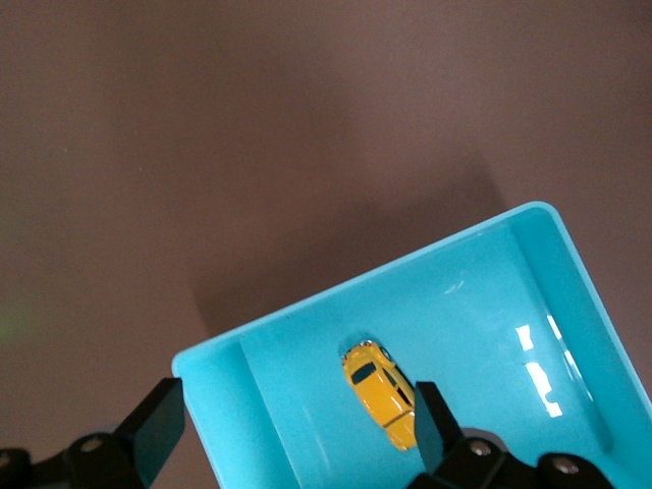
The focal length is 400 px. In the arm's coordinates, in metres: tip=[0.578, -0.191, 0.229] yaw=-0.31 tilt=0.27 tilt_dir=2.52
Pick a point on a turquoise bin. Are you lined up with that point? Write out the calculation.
Turquoise bin: pixel (492, 313)
Where the gripper would land: (374, 298)
Offset right in the picture ≈ 0.109 m
Offset up in the picture ≈ -0.011 m
Picture right, in the arm's axes = (cos(yaw), sin(yaw)) = (cos(-0.31), sin(-0.31)) = (0.952, -0.305)
Picture up, in the arm's axes = (-sin(yaw), cos(yaw)) = (0.305, 0.952)
Move = offset right × picture right + offset up × picture up = 0.109 × (0.952, -0.305) + (-0.011) × (0.305, 0.952) = (0.100, -0.044) m
Goal = tip + move = (0.578, -0.191) + (0.100, -0.044) = (0.678, -0.235) m
Distance to move = √(0.100² + (-0.044)²) = 0.109 m
Lined up (within 0.02 m)? 0.109 ≥ 0.02, so no
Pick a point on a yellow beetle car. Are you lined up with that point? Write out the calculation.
Yellow beetle car: pixel (374, 377)
Where the gripper would land: (374, 298)
Offset right in the picture ≈ 0.003 m
Offset up in the picture ≈ -0.066 m
Picture right, in the arm's axes = (cos(yaw), sin(yaw)) = (cos(-0.31), sin(-0.31)) = (0.952, -0.305)
Picture up, in the arm's axes = (-sin(yaw), cos(yaw)) = (0.305, 0.952)
Move = offset right × picture right + offset up × picture up = 0.003 × (0.952, -0.305) + (-0.066) × (0.305, 0.952) = (-0.017, -0.064) m
Goal = tip + move = (0.578, -0.191) + (-0.017, -0.064) = (0.561, -0.255) m
Distance to move = √((-0.017)² + (-0.064)²) = 0.066 m
Lined up (within 0.02 m)? 0.066 ≥ 0.02, so no
